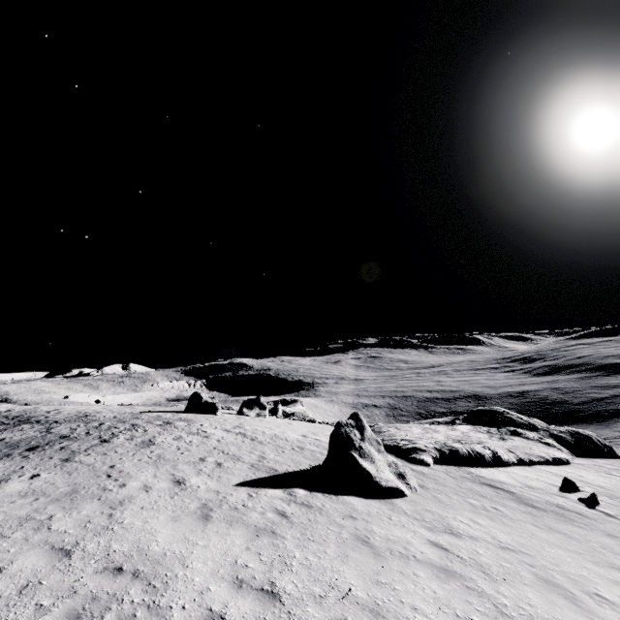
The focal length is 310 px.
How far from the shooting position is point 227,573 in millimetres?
5891

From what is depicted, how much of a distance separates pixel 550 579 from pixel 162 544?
8.80 meters

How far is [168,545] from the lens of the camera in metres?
6.55

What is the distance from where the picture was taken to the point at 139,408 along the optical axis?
32.5 m

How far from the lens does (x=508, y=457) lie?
63.8 feet

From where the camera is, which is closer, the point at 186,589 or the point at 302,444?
the point at 186,589

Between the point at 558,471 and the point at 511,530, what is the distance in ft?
45.0

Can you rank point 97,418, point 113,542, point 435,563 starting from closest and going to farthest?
point 113,542, point 435,563, point 97,418

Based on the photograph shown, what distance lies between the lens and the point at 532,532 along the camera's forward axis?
31.9 ft

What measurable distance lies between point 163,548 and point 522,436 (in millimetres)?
29842

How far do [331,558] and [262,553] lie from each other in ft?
5.04

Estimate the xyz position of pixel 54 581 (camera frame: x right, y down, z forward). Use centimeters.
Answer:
(-438, 466, 532)

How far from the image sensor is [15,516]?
7.46 m

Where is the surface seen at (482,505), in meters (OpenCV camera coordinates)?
(6.46, 7.29, 11.58)

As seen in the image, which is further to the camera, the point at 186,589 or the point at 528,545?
the point at 528,545

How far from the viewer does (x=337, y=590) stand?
5805 millimetres

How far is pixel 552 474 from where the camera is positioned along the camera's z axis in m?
18.4

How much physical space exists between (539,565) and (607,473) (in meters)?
18.5

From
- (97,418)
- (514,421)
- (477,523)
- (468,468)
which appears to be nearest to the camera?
(477,523)

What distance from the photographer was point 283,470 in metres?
12.6

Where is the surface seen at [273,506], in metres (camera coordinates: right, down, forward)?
(-1.07, 5.75, 9.09)

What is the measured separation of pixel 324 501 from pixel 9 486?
964 cm

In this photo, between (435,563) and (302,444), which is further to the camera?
(302,444)
